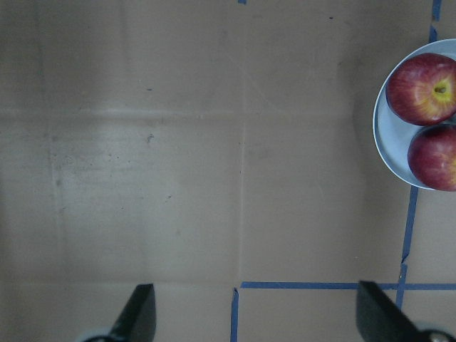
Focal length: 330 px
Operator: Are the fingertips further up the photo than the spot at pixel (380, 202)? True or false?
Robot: False.
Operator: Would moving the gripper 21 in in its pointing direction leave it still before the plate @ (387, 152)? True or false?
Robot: False.
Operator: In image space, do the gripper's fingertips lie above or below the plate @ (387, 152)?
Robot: In the frame, the gripper's fingertips are below the plate @ (387, 152).
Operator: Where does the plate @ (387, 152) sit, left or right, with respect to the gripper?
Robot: Right, I think.
